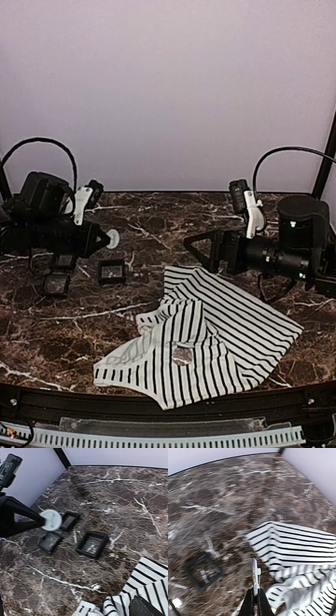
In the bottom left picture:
[INFO] wrist-cam end effector alignment to the garment located at [156, 599] (inches; positive means right and up): 7.0, -6.4
[INFO] forward gap from fingertips along the gripper's pointing direction to the brooch located at [50, 519] (inches): 7.7
[INFO] the brooch located at [50, 519] horizontal offset from tool tip (inches; count right as positive): -1.2
[INFO] fingertips to the garment located at [156, 599] along approach axis (inches): 4.5
